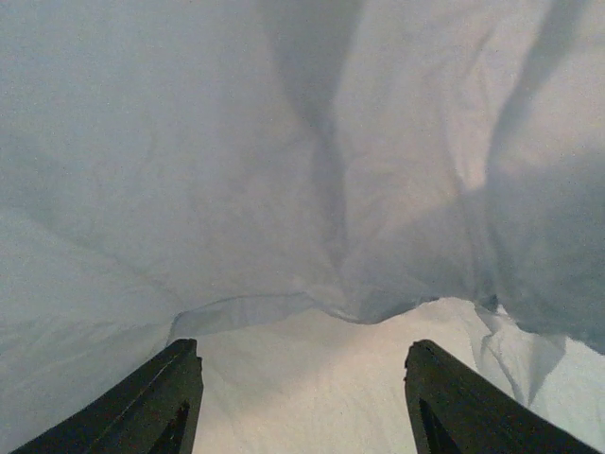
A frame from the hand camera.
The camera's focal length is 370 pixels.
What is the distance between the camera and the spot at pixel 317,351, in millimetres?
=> 136 millimetres
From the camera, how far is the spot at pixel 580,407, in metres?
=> 0.229 metres
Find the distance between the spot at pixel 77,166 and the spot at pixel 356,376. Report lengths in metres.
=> 0.124 metres
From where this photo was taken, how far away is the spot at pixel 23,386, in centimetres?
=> 10.8 centimetres
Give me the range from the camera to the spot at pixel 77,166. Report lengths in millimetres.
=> 87 millimetres
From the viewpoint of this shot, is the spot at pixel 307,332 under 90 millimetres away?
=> no
